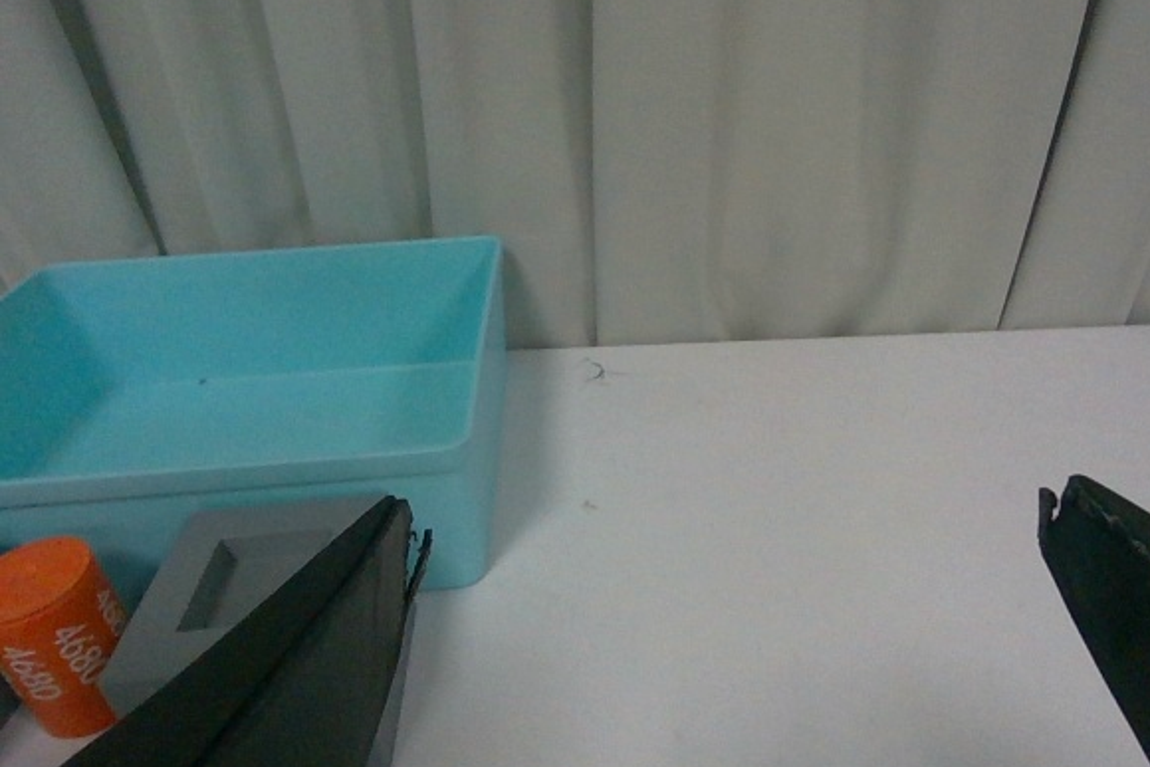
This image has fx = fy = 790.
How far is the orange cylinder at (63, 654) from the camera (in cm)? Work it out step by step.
Physical span ≈ 9.0 cm
Edge pixels: (63, 538), (63, 738)
Apparent span = 738 - 538 = 200 px
Distance from the camera = focal length × physical span / apparent span = 790 × 9.0 / 200 = 35.5 cm
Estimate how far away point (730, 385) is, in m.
0.57
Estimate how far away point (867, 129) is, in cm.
53.5
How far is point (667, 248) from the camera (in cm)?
57.1
